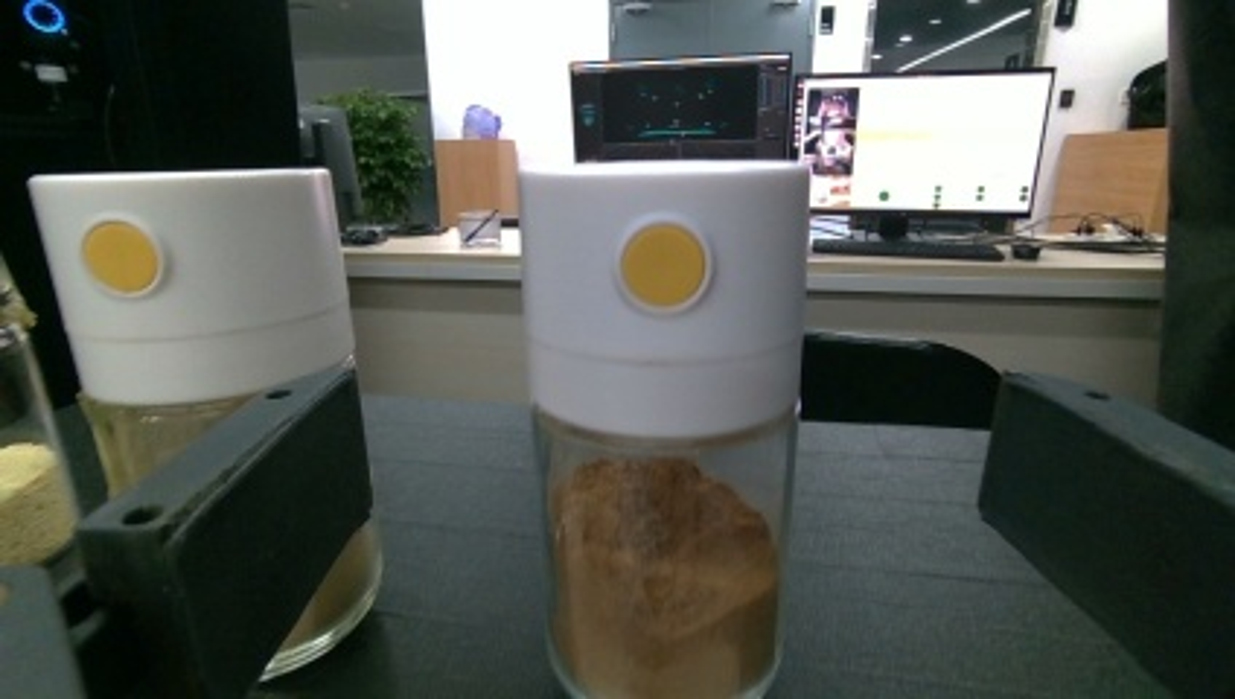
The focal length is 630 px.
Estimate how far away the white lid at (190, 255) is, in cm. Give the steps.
True size ≈ 4.7 cm
Edges: (180, 173), (208, 398)
Apparent size = sqrt((208 - 180)^2 + (398 - 173)^2) = 227 px
Distance = focal length * true size / apparent size = 630 * 4.7 / 227 = 13.0 cm
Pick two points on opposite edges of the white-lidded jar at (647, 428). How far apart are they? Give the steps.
True size ≈ 5.1 cm
Edges: (537, 428), (793, 428)
Apparent size = 793 - 537 = 256 px
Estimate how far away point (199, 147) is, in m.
1.290
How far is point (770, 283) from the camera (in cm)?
11.1
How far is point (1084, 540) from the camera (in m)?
0.076
